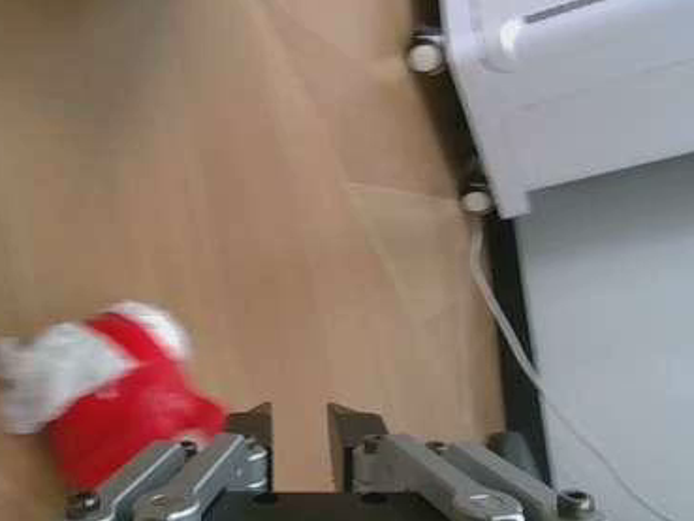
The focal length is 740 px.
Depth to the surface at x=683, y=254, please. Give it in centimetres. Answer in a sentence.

The camera sees the surface at x=683, y=254 at a depth of 116 cm.

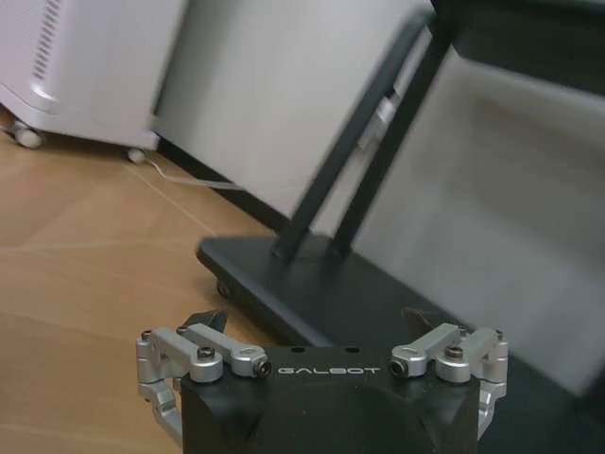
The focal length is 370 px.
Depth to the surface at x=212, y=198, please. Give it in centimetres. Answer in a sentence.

The camera sees the surface at x=212, y=198 at a depth of 112 cm.

